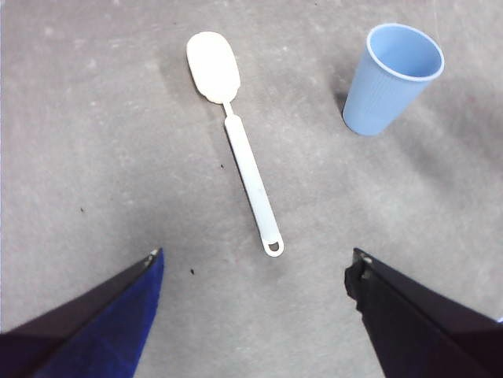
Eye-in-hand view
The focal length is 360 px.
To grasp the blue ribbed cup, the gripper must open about 2.9 in.
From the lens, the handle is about 14.1 in away.
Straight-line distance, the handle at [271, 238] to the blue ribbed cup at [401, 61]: 9.8 in.
